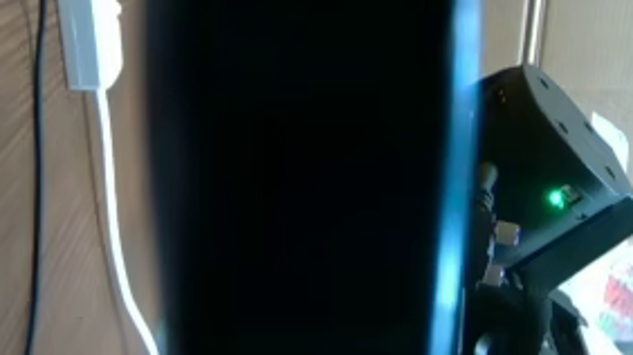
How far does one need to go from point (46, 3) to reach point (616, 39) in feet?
2.37

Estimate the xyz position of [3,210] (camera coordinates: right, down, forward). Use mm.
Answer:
(-172, 17, 402)

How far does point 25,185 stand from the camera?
429 millimetres

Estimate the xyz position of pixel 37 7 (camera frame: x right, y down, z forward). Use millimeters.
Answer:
(-170, -103, 433)

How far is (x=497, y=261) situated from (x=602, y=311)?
0.94m

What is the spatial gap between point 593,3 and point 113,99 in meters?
0.61

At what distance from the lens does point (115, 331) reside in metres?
0.64

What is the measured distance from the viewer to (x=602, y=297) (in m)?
1.10

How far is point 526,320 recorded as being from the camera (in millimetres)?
286

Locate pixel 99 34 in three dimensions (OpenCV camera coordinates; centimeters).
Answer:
(-14.5, -9.6, 48.0)

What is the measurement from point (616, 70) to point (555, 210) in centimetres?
75.6

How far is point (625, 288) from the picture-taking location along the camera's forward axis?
1.10 metres

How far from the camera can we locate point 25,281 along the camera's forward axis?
436mm

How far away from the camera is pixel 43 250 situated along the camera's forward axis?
46.2cm

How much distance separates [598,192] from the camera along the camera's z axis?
0.828 feet

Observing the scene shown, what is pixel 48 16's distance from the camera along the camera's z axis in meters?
0.45
